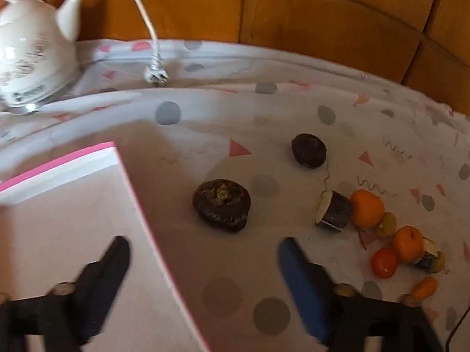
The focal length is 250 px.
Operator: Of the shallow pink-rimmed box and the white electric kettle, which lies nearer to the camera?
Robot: the shallow pink-rimmed box
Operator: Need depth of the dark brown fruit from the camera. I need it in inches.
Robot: roughly 7.9 in
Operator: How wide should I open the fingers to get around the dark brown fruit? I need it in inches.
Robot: roughly 1.9 in
